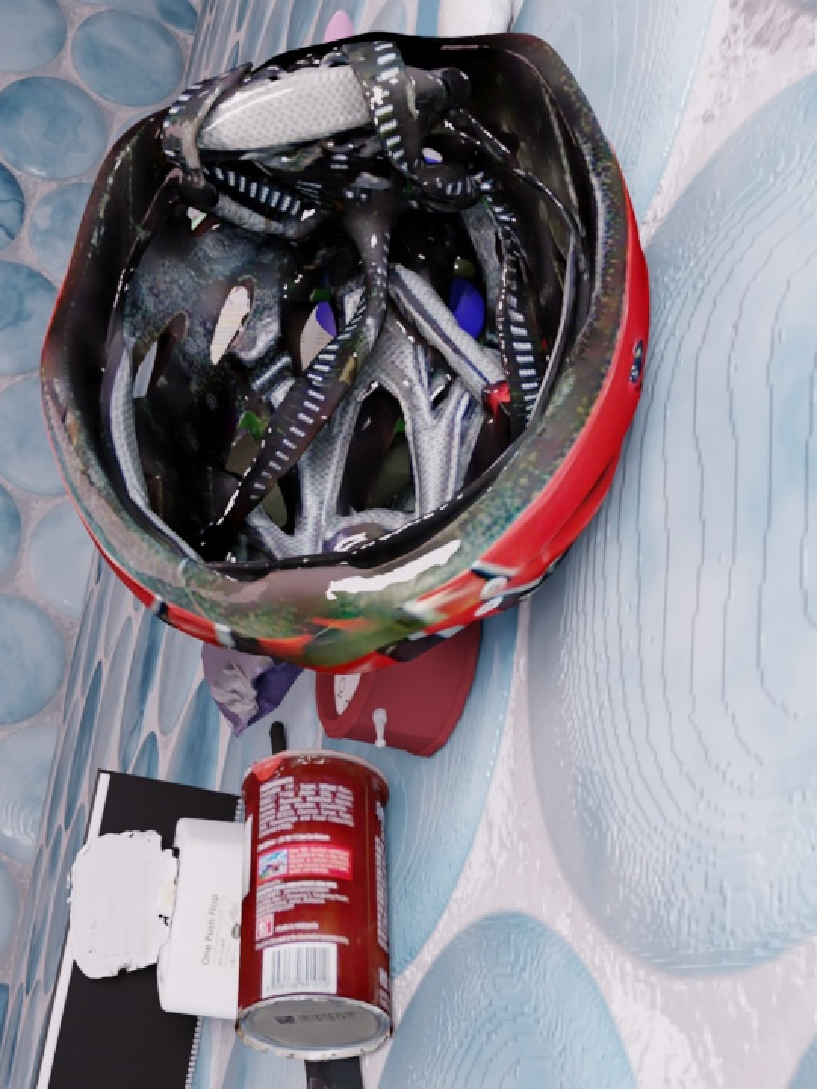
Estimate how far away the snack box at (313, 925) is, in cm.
63.1
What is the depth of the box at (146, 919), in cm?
84.0
